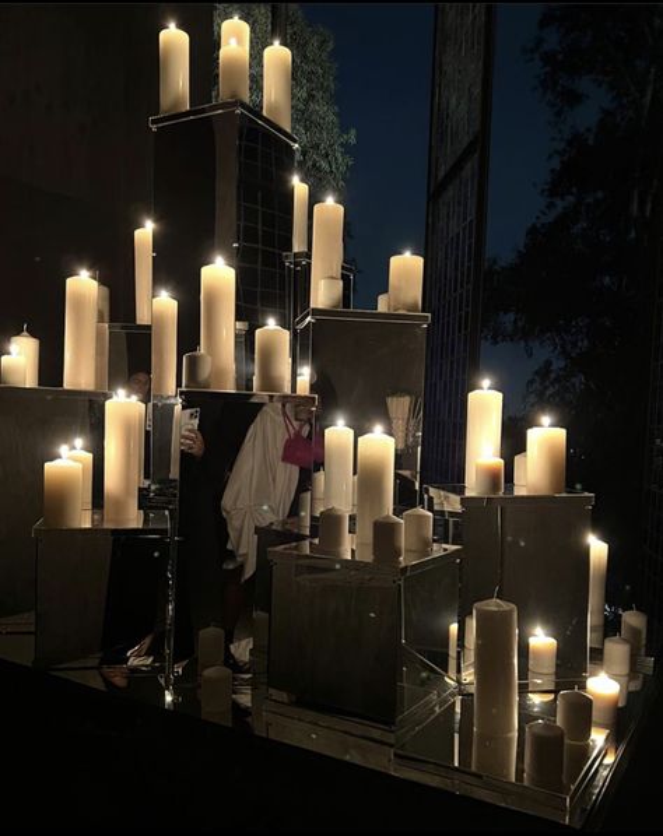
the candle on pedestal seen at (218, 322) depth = 2.68 m
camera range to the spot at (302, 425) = 2.62 m
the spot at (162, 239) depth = 2.87 m
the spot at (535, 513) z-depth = 2.73 m
